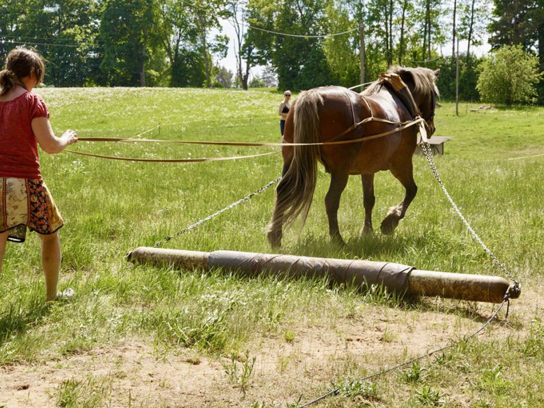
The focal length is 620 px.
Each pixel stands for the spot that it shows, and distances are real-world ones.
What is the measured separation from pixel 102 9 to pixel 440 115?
159 ft

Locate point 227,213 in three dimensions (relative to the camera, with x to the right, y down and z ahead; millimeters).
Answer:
(-643, 139, 8965)

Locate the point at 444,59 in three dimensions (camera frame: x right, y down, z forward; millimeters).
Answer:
(17621, -14748, 63997)

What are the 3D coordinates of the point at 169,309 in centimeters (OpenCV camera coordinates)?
(-79, 81, 475)

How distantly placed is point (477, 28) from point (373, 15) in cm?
1090

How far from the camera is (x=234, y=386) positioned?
142 inches

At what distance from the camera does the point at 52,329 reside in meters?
4.26

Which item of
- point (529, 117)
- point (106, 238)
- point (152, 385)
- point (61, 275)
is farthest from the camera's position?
point (529, 117)

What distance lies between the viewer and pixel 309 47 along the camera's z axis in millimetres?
74158

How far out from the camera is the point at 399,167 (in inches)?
338

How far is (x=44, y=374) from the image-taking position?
3.68m

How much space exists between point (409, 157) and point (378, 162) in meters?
0.97

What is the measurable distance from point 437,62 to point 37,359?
65510 mm

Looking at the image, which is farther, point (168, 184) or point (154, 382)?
point (168, 184)

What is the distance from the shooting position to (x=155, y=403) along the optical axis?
3334 mm

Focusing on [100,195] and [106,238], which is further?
[100,195]

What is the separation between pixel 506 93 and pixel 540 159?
3302 centimetres

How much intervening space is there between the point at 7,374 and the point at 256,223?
515 centimetres

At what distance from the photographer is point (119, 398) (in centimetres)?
339

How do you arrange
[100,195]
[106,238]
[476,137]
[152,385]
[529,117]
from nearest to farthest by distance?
[152,385] → [106,238] → [100,195] → [476,137] → [529,117]

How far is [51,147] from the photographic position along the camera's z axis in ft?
14.5

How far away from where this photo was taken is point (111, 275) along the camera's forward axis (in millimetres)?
5578

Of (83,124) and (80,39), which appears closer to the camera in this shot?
(83,124)
